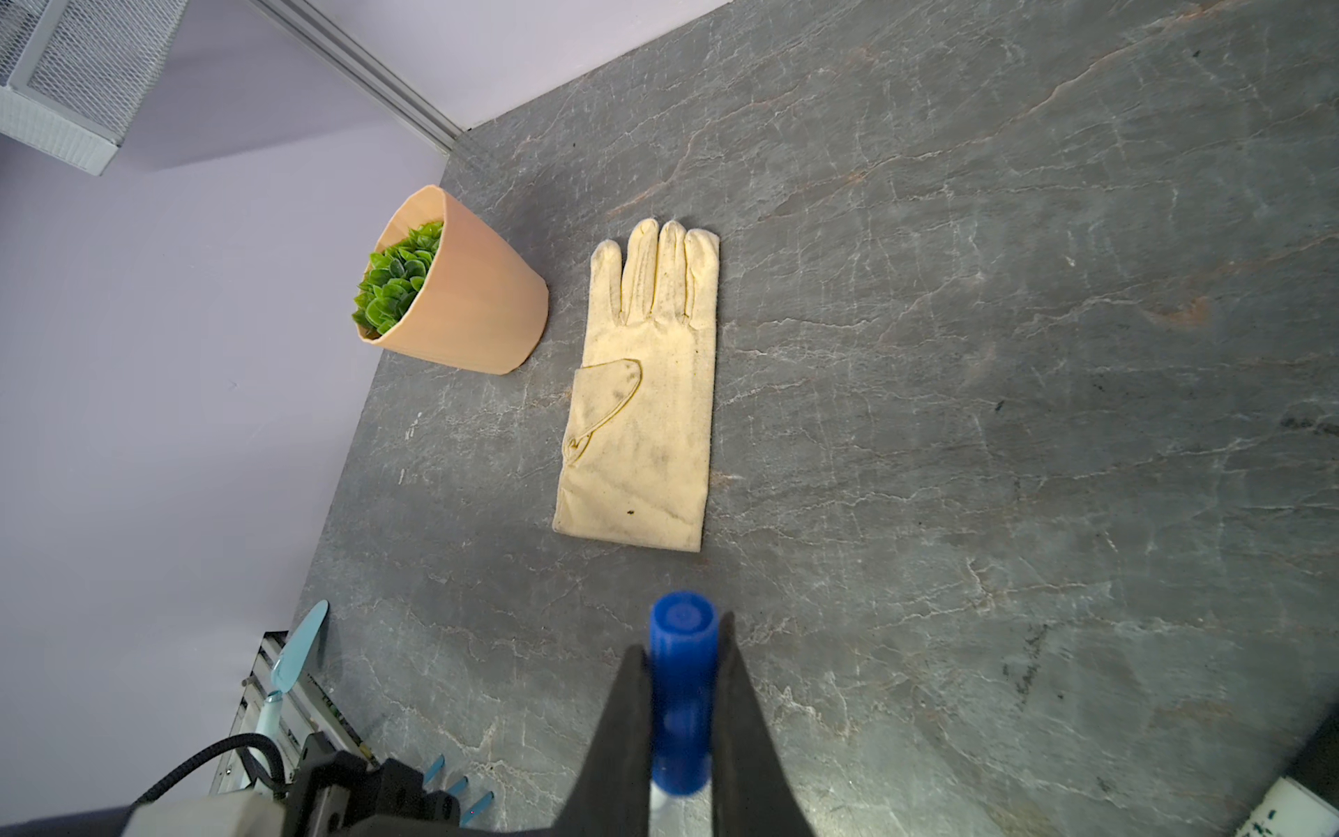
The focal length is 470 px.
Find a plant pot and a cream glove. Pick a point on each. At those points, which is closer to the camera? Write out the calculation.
Plant pot: at (471, 323), depth ≈ 39.2 cm
Cream glove: at (639, 420), depth ≈ 35.4 cm
Comparison: 35.4 < 39.2
Answer: cream glove
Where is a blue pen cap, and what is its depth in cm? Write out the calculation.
Location: (685, 623)
Edges: (680, 795), (685, 591)
Size in pixels = √((685 − 680)² + (795 − 591)²) = 204 px
Real size ≈ 3.4 cm
Depth = focal length × real size ÷ size in pixels = 470 × 3.4 ÷ 204 = 7.8 cm
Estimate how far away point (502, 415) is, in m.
0.46
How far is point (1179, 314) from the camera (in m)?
0.20
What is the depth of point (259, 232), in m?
0.59
